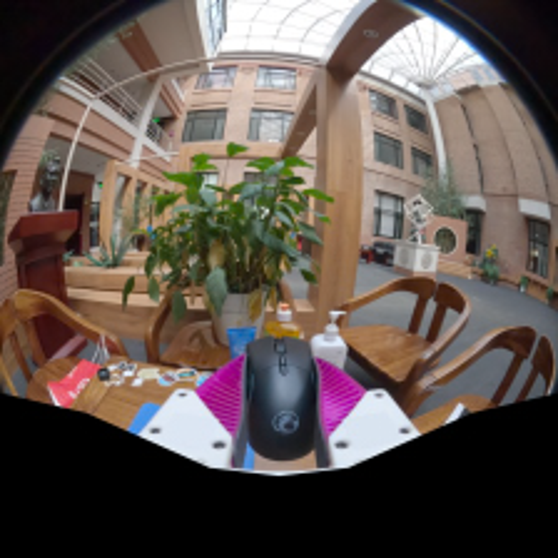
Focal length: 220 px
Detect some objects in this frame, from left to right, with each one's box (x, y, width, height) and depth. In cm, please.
- sticker: [137, 369, 22, 12], 46.1 cm
- wooden chair: [144, 281, 152, 88], 92.9 cm
- sticker: [157, 371, 22, 15], 47.4 cm
- sticker: [174, 369, 23, 12], 49.6 cm
- blue packet: [227, 326, 30, 33], 46.3 cm
- orange liquid bottle: [264, 304, 40, 35], 45.6 cm
- white pump bottle: [311, 311, 38, 58], 47.5 cm
- wooden chair: [339, 277, 132, 134], 86.5 cm

